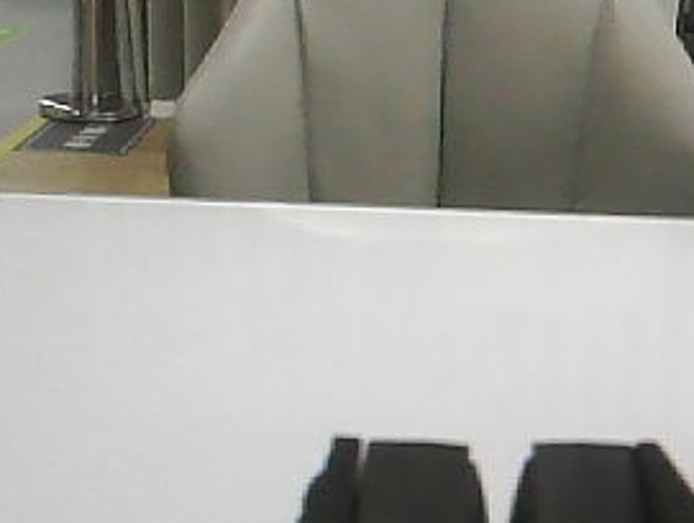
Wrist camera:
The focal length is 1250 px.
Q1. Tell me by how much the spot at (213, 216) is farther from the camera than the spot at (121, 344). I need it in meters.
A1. 0.193m

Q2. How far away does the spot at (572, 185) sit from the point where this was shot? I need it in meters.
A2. 1.138m

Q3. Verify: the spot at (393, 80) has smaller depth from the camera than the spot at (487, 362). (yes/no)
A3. no

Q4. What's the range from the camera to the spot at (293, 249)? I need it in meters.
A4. 0.800m

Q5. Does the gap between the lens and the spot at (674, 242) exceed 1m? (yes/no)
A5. no

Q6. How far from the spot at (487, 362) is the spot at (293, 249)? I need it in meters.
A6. 0.196m

